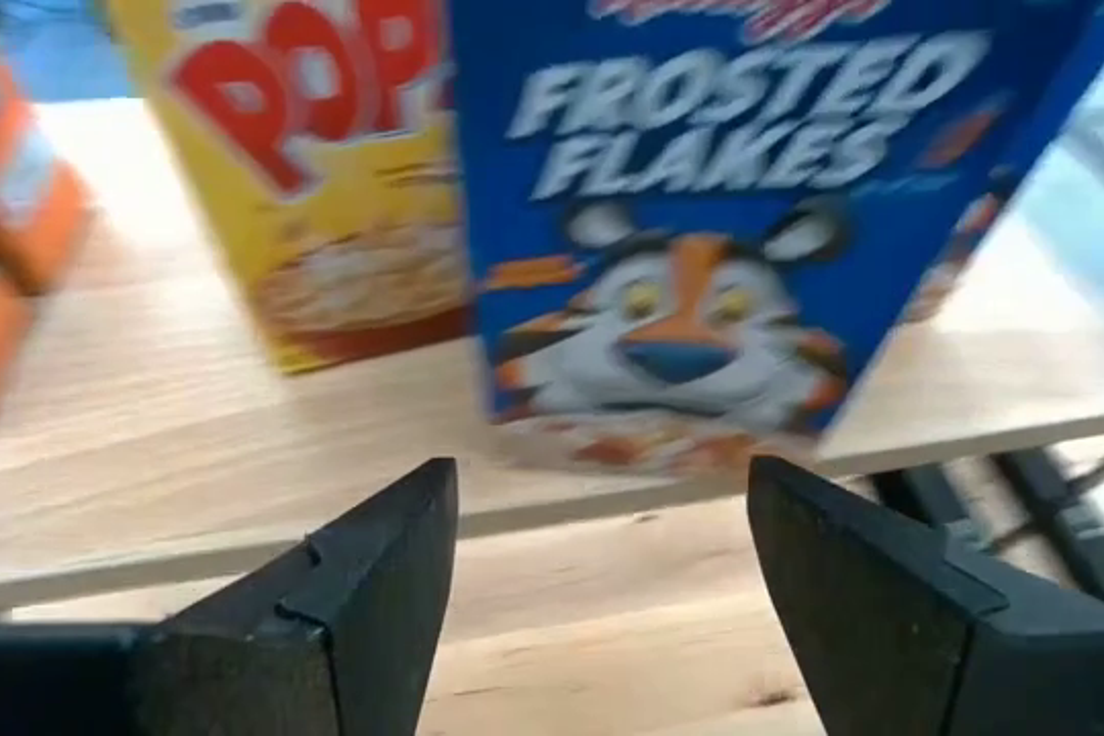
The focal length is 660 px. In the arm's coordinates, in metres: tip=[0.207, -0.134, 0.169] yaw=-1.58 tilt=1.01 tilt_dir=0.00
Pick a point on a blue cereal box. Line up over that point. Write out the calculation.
Blue cereal box: pixel (743, 154)
Spot straight below the gripper: (579, 708)
Gap right in the picture ≈ 0.016 m
Gap up in the picture ≈ 0.027 m
Picture right, in the arm's axes = (cos(yaw), sin(yaw)) = (cos(-1.58), sin(-1.58)) = (-0.009, -1.000)
Picture up, in the arm's axes = (-sin(yaw), cos(yaw)) = (1.000, -0.009)
Move = gap right · picture right + gap up · picture up = 0.016 · (-0.009, -1.000) + 0.027 · (1.000, -0.009) = (0.027, -0.016) m
Target = tip + move = (0.207, -0.134) + (0.027, -0.016) = (0.234, -0.150) m
Distance to move = √(0.027² + (-0.016)²) = 0.031 m
Lined up before moving (within 0.02 m)? 0.031 ≥ 0.02, so no
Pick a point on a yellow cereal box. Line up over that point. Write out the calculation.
Yellow cereal box: pixel (297, 88)
Spot straight below the gripper: (579, 708)
Gap right in the picture ≈ -0.057 m
Gap up in the picture ≈ 0.063 m
Picture right, in the arm's axes = (cos(yaw), sin(yaw)) = (cos(-1.58), sin(-1.58)) = (-0.009, -1.000)
Picture up, in the arm's axes = (-sin(yaw), cos(yaw)) = (1.000, -0.009)
Move = gap right · picture right + gap up · picture up = -0.057 · (-0.009, -1.000) + 0.063 · (1.000, -0.009) = (0.064, 0.056) m
Target = tip + move = (0.207, -0.134) + (0.064, 0.056) = (0.271, -0.078) m
Distance to move = √(0.064² + 0.056²) = 0.085 m
Lined up before moving (within 0.02 m)? 0.085 ≥ 0.02, so no
